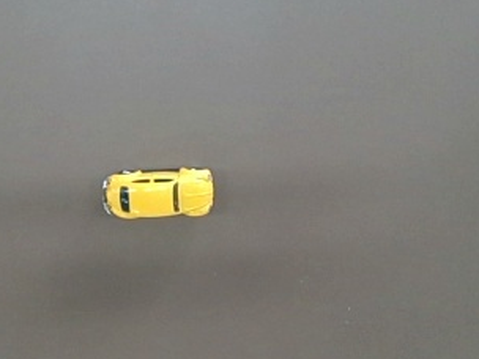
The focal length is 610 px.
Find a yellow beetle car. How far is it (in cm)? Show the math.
Location: (134, 194)
Opposite edges: (102, 194), (213, 191)
Span in the image = √((213 − 102)² + (194 − 191)²) = 111 px
Real span ≈ 10.8 cm
Distance from the camera = focal length × real span / span in the image = 610 × 10.8 / 111 = 59.4 cm
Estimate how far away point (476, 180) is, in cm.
62.0
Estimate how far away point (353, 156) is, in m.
0.615
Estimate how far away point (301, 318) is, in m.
0.652
